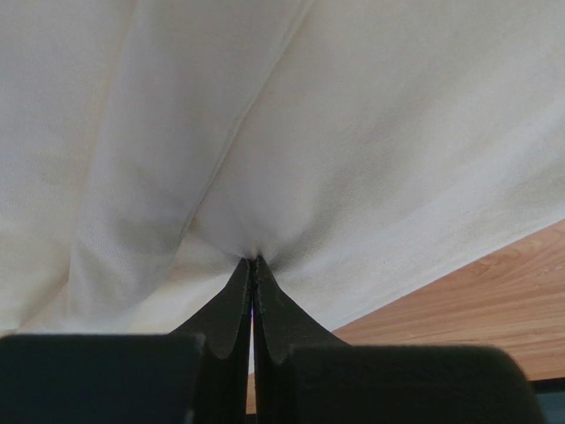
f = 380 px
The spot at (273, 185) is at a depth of 4.8 inches.
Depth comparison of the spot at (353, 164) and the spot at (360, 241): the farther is the spot at (360, 241).
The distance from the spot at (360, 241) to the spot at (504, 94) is 2.5 inches.
